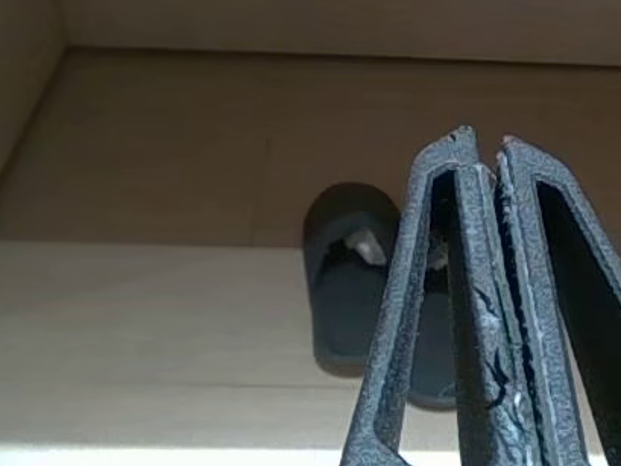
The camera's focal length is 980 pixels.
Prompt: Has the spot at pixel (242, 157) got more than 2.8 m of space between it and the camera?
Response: No.

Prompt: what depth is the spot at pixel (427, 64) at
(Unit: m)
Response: 1.325 m.

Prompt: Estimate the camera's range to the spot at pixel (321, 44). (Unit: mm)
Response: 1335 mm.

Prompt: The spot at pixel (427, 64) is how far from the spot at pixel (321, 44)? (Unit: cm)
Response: 14.7 cm.

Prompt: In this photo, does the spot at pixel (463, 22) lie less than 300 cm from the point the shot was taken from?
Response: Yes.

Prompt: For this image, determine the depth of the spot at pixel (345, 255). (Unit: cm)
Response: 102.6 cm.

